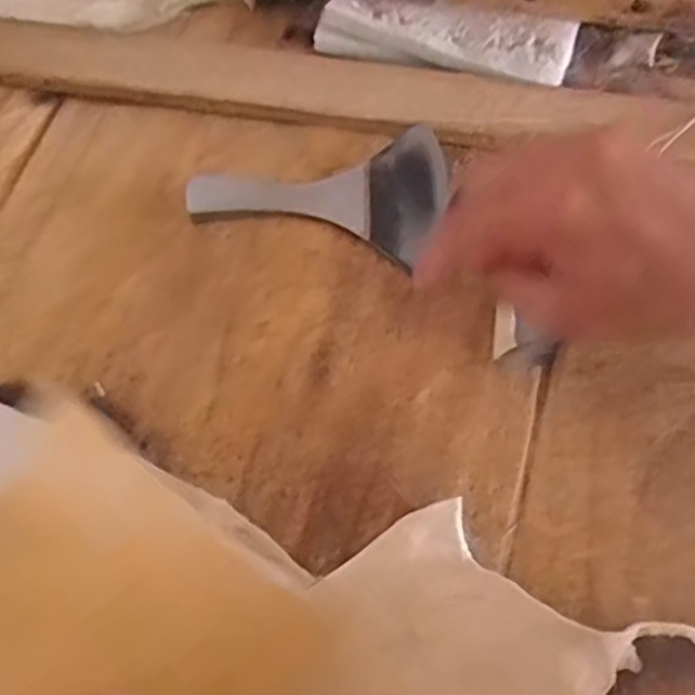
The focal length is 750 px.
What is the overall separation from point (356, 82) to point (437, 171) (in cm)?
8.1

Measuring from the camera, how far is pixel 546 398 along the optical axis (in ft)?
1.18

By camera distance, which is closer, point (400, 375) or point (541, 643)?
point (541, 643)

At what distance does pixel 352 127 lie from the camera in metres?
0.44

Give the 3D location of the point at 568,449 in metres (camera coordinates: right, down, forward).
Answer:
(0.104, 0.048, 0.347)

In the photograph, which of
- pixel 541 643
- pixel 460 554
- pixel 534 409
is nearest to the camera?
pixel 541 643

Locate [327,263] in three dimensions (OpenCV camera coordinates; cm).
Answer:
(-1.1, -4.4, 39.7)

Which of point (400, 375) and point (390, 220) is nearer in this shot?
point (400, 375)

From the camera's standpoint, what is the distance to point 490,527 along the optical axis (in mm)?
330

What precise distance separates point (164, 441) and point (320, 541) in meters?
0.09

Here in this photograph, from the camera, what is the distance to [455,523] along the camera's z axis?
1.058 feet

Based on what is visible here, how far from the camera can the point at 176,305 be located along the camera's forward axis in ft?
1.27

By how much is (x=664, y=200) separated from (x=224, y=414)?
0.702 feet

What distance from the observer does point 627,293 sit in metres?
0.24

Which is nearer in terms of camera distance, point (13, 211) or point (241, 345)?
point (241, 345)

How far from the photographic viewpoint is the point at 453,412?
35.8cm

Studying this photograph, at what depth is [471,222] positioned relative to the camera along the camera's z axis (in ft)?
0.89

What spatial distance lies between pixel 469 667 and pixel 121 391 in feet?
0.67

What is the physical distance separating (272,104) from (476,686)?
13.03 inches

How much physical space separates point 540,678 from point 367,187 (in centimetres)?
25.9

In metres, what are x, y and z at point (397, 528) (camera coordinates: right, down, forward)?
(0.022, 0.079, 0.321)

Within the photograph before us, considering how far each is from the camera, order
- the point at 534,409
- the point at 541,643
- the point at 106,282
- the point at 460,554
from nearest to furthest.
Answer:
1. the point at 541,643
2. the point at 460,554
3. the point at 534,409
4. the point at 106,282

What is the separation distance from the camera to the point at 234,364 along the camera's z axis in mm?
369
